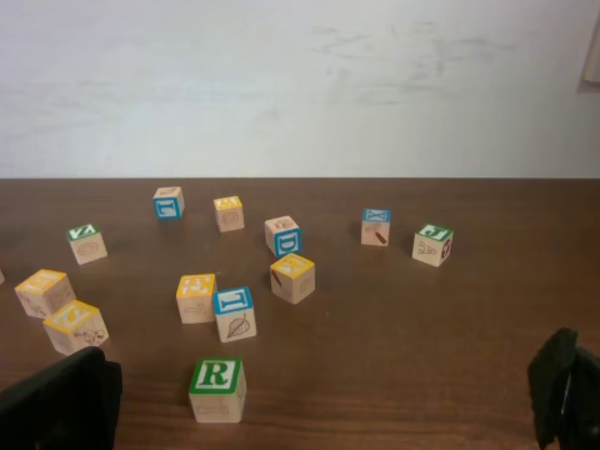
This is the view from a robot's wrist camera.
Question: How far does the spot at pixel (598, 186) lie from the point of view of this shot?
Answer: About 57.5 cm.

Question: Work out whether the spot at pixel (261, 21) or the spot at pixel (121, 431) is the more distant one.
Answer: The spot at pixel (261, 21).

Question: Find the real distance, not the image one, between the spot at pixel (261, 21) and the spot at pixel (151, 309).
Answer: About 38.7 cm.

